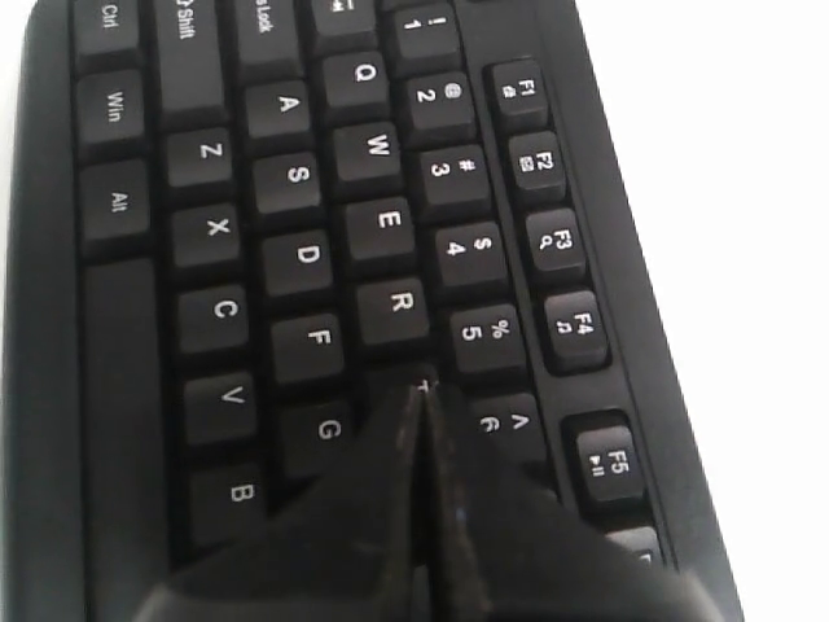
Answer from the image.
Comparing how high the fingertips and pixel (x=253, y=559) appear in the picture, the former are higher.
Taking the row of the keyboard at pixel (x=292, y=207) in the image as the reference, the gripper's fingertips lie below it.
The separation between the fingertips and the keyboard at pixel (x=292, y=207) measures 6.3 centimeters.
